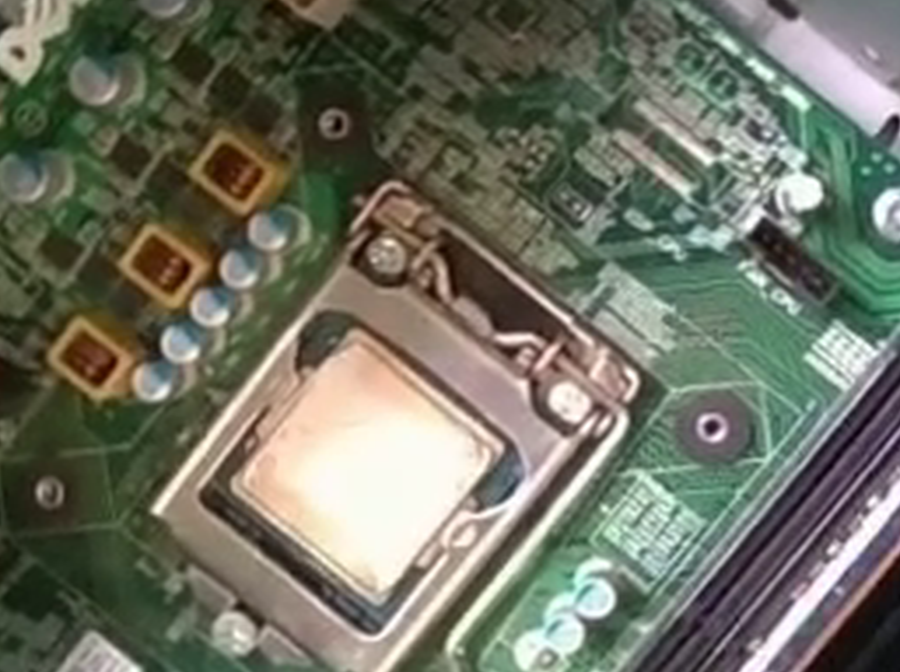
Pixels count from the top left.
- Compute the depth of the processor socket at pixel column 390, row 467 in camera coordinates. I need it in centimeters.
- roughly 21.1cm
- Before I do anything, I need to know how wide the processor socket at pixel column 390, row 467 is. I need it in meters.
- roughly 0.051m
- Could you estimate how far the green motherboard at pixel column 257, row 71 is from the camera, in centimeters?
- roughly 21.4cm
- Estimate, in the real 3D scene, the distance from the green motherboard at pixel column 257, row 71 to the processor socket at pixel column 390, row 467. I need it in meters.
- roughly 0.065m
